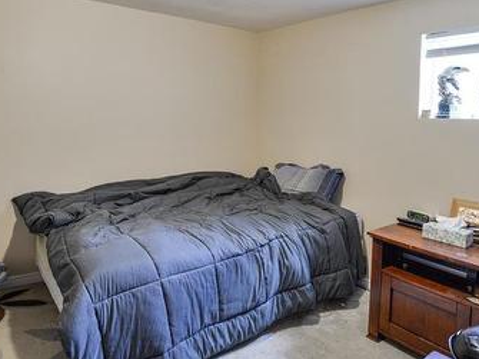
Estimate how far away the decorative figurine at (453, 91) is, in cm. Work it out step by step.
Endpoints: (455, 65), (440, 118)
True size ≈ 36.9 cm
Size in pixels = √((455 − 440)² + (118 − 65)²) = 55 px
Focal length ≈ 360 px
Distance from the camera = focal length × true size / size in pixels = 360 × 36.9 / 55 = 241.5 cm
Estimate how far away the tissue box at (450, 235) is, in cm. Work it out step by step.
Endpoints: (421, 230), (473, 239)
True size ≈ 28.5 cm
Size in pixels = √((473 − 421)² + (239 − 230)²) = 53 px
Distance from the camera = focal length × true size / size in pixels = 360 × 28.5 / 53 = 193.6 cm
